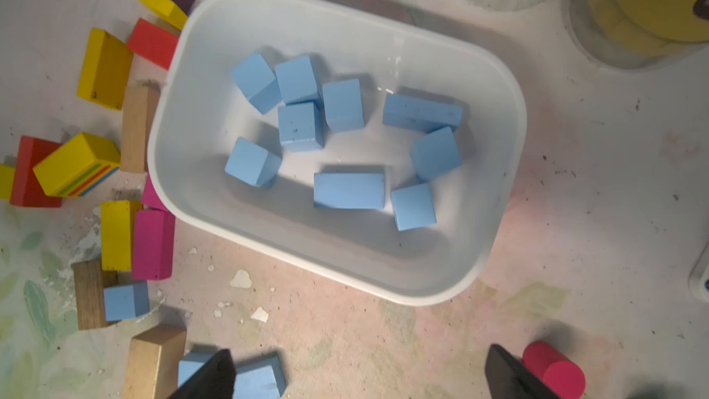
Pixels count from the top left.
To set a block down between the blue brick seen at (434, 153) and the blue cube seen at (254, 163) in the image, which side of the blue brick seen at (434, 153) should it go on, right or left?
left
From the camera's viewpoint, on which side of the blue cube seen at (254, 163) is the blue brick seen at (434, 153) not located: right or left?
left
